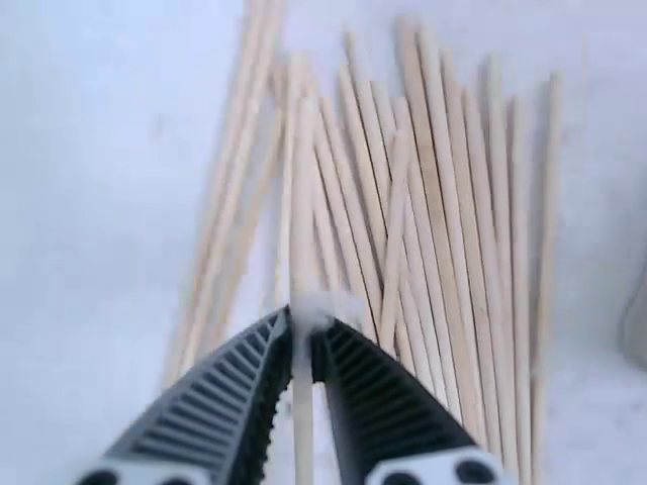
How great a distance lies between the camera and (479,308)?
183 millimetres

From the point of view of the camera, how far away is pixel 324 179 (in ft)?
0.574

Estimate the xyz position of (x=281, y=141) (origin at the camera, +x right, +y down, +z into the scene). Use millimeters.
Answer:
(-16, -39, 175)

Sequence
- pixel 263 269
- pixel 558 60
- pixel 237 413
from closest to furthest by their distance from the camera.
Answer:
pixel 237 413
pixel 558 60
pixel 263 269

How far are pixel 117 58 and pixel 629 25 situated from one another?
0.592 ft

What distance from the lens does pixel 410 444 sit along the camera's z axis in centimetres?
8.3

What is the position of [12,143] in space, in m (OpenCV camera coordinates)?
(-0.126, -0.040, 0.185)

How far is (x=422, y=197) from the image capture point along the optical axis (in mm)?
171

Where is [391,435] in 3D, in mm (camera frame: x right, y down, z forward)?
(13, 36, 86)

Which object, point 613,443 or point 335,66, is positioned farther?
point 613,443

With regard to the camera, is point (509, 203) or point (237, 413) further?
point (509, 203)

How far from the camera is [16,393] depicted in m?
0.219

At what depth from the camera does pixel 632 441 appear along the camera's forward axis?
19.6cm

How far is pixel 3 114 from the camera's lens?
182 mm

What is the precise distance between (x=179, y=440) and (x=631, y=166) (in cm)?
17.4

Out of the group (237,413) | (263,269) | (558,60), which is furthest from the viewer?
(263,269)

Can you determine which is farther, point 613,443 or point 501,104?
point 613,443

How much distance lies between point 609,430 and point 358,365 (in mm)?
153

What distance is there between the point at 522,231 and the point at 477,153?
0.038 meters

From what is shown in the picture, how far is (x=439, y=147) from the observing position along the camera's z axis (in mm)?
164

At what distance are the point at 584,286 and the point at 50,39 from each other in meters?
0.226

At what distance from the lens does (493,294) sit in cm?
18.2
